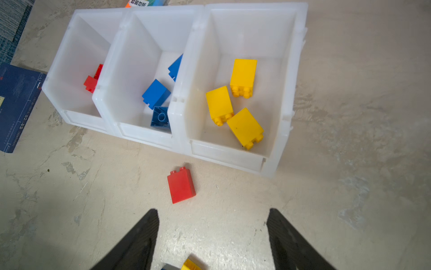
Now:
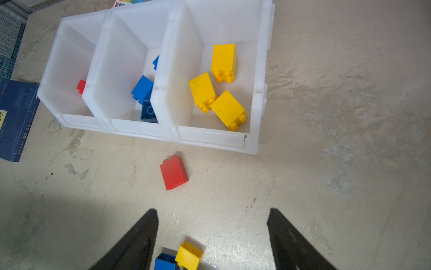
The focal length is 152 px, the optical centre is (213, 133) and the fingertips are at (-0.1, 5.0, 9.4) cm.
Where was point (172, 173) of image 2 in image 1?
[179, 186]
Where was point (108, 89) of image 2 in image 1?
[119, 91]
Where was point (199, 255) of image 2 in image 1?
out of view
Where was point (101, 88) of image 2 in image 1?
[113, 90]
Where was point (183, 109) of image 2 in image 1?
[198, 121]
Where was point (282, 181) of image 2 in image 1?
[295, 207]
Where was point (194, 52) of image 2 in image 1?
[213, 63]
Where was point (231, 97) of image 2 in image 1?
[250, 115]
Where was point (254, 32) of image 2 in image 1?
[277, 50]
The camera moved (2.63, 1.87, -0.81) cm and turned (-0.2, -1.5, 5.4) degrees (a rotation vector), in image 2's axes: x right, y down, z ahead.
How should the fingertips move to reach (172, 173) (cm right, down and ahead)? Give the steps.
In image 1: (179, 186)
Lens distortion: small
Corrected for the turn = (179, 186) rotated by (0.2, 1.5, -5.4) degrees = (188, 188)
Disparity in x = 188 − 172 = 16 px
Pixels from centre = 188 − 213 = -25 px
Depth = (focal length × move right − pixels from centre × move ahead) ÷ disparity = (152 × 2.63 − (-25) × (-0.81)) ÷ 16 = (399.76 − 20.25) ÷ 16 = 379.51 ÷ 16 = 23.7 cm
Right of the camera ≈ -6.4 cm
Down from the camera ≈ 5.9 cm
From the fingertips = (right, down, depth) − fingertips = (-6.4, 5.9, 23.7) − (-0.1, 5.0, 9.4) = (-6.3, 0.9, 14.3) cm
Is that point where the fingertips would close? no
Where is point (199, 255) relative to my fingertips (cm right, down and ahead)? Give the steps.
In image 1: out of view, so can't triangulate
Estimated depth ≈ 20.5 cm
Right of the camera ≈ -1.9 cm
Down from the camera ≈ 15.4 cm
From the fingertips = (right, down, depth) − fingertips = (-1.9, 15.4, 20.5) − (-0.1, 5.0, 9.4) = (-1.8, 10.4, 11.1) cm
Is that point where the fingertips would close? no
